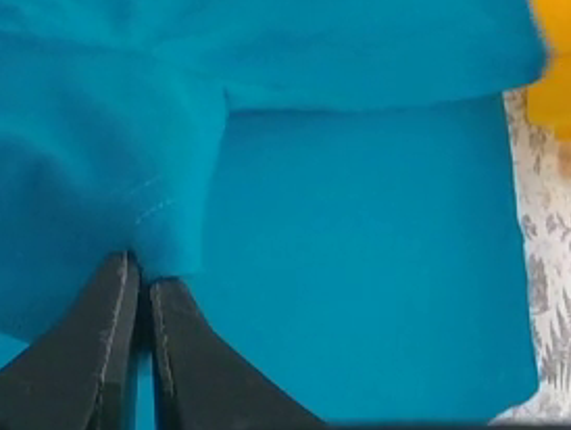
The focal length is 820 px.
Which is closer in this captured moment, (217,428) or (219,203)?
(217,428)

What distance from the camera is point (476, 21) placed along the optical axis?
1.845 ft

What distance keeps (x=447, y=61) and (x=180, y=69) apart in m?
0.23

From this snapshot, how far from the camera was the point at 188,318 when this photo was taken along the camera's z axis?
11.0 centimetres

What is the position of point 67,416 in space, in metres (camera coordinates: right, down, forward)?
(-0.020, 0.019, 0.075)

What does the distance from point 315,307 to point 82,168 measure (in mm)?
315

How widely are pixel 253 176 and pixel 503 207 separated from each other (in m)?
0.29

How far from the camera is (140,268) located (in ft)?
0.47

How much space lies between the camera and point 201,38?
37.6cm

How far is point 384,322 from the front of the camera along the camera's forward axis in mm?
528

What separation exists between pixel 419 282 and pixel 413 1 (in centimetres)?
18.2

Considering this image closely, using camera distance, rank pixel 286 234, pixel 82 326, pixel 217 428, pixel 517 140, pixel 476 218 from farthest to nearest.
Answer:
pixel 517 140, pixel 476 218, pixel 286 234, pixel 82 326, pixel 217 428

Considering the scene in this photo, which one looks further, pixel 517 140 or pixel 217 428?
pixel 517 140

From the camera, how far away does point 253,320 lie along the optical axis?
431 mm

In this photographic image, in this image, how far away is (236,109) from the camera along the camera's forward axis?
15.89 inches

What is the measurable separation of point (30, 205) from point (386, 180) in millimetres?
375

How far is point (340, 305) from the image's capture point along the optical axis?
49.0cm

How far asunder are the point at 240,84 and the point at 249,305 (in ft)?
0.37

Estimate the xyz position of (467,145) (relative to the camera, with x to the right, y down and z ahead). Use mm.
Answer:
(127, -50, 606)

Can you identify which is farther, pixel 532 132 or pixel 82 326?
pixel 532 132

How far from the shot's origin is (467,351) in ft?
2.02

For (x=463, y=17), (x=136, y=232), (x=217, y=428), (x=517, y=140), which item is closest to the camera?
(x=217, y=428)

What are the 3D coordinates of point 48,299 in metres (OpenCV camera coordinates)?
(-0.048, 0.017, 0.163)
